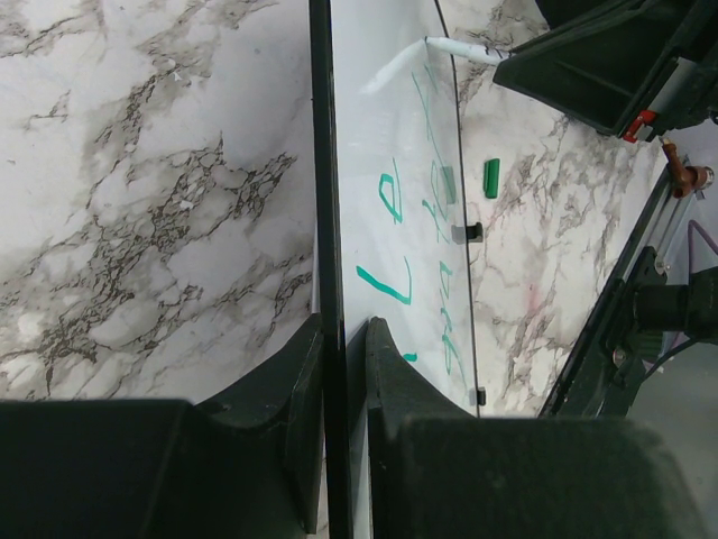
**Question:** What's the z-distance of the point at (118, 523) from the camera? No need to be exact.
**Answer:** 3 cm from the camera.

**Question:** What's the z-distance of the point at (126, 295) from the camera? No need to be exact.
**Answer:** 27 cm from the camera.

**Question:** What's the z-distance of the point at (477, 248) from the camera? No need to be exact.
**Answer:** 44 cm from the camera.

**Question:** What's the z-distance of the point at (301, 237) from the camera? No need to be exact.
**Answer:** 34 cm from the camera.

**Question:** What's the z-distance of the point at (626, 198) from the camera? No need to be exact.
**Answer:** 62 cm from the camera.

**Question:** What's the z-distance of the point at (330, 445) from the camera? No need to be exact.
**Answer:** 12 cm from the camera.

